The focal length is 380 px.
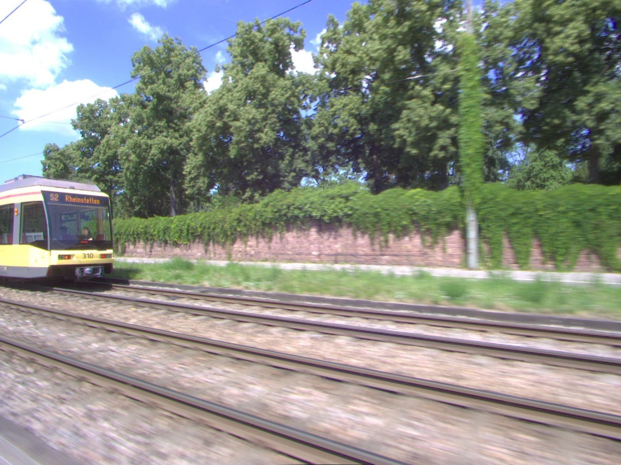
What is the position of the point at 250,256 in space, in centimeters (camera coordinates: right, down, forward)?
(-326, 128, 2112)

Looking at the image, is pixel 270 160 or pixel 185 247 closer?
pixel 270 160

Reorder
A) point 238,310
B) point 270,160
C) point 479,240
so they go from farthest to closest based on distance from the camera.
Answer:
point 270,160 > point 479,240 > point 238,310

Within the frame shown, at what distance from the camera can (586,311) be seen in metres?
6.44

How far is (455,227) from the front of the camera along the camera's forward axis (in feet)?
47.2

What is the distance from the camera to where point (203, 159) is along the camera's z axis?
26.0 metres

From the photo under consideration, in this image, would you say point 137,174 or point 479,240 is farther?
point 137,174

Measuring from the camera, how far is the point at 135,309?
874 centimetres

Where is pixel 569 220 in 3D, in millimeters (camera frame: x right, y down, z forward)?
(8341, -364, 11971)

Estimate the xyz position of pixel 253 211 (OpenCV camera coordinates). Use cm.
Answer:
(-309, -108, 2091)

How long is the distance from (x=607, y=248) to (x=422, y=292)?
740cm

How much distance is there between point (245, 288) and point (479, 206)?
8578 millimetres

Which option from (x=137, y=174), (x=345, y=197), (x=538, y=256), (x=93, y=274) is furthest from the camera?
(x=137, y=174)

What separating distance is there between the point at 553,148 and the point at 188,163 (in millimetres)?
25855

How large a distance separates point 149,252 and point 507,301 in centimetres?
2529

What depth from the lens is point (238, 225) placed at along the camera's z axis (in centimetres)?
2158

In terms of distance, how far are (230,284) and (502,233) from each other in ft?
31.1

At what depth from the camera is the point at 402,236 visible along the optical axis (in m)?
15.7

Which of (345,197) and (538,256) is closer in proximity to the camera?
(538,256)

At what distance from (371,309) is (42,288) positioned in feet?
34.9

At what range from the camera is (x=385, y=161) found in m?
26.5

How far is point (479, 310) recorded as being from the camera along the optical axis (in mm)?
7006

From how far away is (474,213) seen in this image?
44.0ft
